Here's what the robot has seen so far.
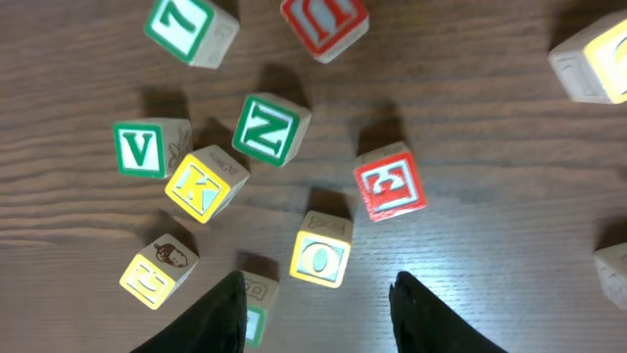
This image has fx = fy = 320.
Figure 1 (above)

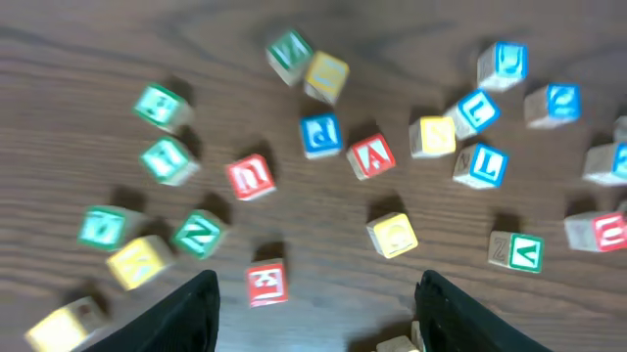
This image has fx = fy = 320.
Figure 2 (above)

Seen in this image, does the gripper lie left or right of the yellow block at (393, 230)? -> Left
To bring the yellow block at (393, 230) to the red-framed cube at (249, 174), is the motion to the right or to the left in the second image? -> Left
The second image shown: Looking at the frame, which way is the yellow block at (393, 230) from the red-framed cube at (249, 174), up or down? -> Down
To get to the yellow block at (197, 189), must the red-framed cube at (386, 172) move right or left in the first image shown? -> Left
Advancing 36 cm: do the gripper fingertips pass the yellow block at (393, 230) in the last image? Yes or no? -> Yes
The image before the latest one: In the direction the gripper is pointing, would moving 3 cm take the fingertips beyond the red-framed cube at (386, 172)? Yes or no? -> No
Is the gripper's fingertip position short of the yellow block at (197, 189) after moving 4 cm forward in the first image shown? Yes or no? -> Yes
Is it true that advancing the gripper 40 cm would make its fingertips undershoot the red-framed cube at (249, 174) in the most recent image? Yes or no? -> No
